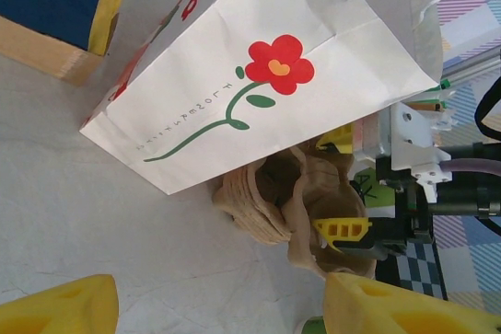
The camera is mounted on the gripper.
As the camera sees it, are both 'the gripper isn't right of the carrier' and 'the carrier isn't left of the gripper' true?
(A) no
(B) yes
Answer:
B
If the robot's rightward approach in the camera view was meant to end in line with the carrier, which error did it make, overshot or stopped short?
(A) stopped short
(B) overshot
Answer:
A
